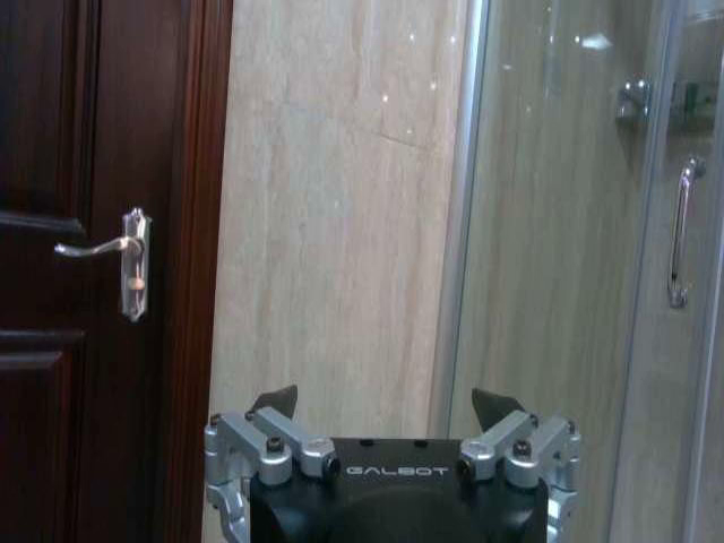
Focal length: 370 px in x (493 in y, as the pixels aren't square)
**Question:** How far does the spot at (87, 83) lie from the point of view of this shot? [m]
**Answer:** Roughly 0.576 metres from the viewpoint.

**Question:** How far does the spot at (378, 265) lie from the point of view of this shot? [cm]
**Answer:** The spot at (378, 265) sits about 76.0 centimetres away.

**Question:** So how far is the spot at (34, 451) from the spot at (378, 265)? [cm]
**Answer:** Close to 62.3 centimetres.

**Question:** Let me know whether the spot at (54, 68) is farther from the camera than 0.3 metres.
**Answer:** yes

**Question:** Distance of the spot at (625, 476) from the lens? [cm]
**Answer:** The camera is 53.4 centimetres from the spot at (625, 476).

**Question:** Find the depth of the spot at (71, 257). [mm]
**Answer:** About 579 millimetres.

